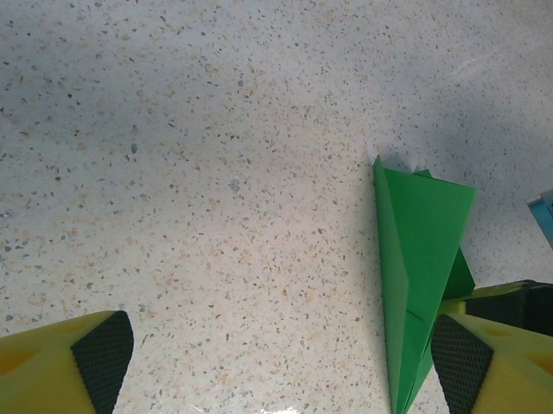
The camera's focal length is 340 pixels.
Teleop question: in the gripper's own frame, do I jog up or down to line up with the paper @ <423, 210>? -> You'd move down.
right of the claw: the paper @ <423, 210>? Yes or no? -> Yes.
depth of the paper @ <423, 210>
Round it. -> Estimated at 24cm.
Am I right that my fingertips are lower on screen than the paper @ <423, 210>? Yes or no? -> Yes.
